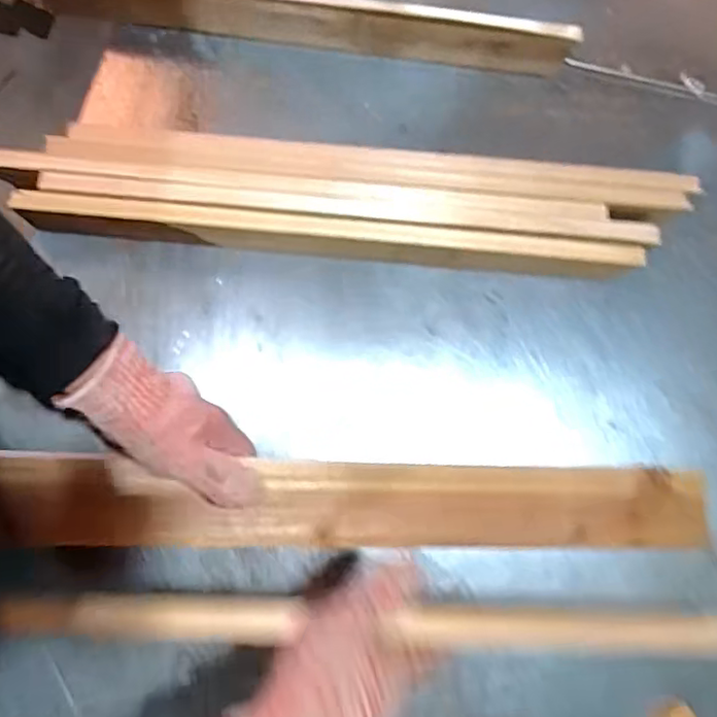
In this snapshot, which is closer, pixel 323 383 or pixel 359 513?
pixel 359 513

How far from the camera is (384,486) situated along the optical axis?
1.565 ft

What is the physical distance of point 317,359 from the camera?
551 mm

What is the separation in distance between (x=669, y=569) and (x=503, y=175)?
342 millimetres

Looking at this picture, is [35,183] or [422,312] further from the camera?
[422,312]

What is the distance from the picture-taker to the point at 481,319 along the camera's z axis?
1.815 ft

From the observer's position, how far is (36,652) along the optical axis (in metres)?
0.473

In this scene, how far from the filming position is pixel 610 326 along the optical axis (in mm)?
569

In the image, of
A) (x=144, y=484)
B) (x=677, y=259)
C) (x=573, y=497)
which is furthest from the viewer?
(x=677, y=259)

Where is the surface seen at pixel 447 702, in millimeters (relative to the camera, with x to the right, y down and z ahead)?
(62, 246, 510)

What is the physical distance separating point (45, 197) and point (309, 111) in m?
0.244

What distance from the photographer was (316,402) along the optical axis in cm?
54.9

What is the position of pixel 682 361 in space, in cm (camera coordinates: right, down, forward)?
(27.3, -0.1, 57.6)

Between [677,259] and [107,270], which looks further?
[677,259]

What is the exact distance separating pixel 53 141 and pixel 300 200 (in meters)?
0.203

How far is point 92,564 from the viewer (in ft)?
1.600

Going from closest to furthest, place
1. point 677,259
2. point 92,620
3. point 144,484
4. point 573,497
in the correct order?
point 92,620 < point 144,484 < point 573,497 < point 677,259

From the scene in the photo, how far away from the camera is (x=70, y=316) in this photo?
0.376 m

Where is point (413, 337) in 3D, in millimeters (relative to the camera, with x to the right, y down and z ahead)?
(45, -20, 553)

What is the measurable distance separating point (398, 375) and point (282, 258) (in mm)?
141

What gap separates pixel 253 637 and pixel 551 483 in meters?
0.242

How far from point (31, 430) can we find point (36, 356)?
148 millimetres

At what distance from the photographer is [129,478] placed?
44.1cm
